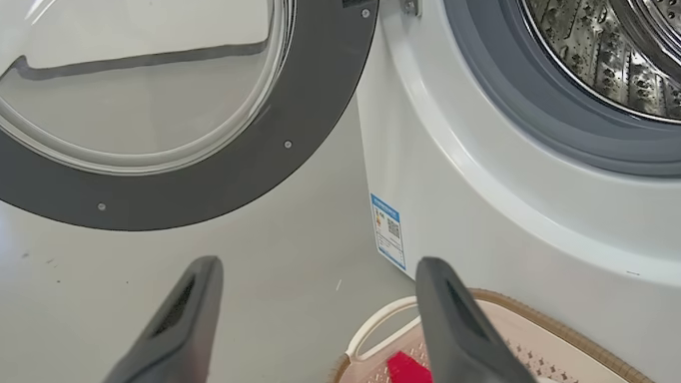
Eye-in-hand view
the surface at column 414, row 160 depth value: 60.6 cm
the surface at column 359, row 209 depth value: 100.1 cm
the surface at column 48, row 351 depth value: 77.6 cm
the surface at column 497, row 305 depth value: 53.3 cm
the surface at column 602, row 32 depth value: 68.3 cm
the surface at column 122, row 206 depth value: 51.6 cm
